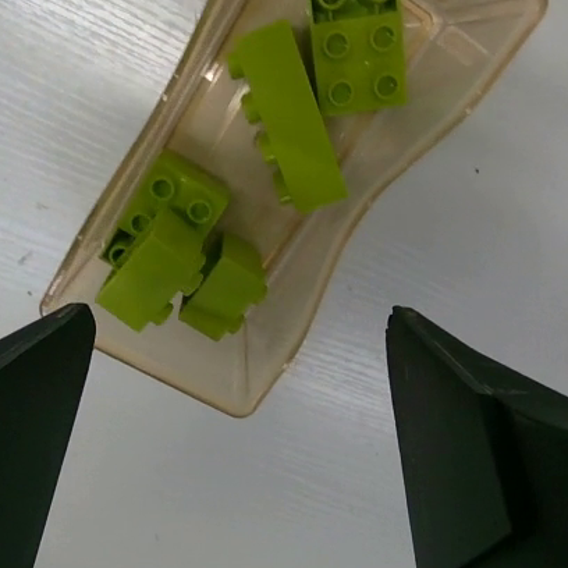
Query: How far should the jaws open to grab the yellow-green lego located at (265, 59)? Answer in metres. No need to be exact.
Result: about 0.02 metres
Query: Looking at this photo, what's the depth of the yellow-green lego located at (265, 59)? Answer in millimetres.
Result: about 178 millimetres
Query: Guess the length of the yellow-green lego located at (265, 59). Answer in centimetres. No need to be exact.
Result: about 6 centimetres
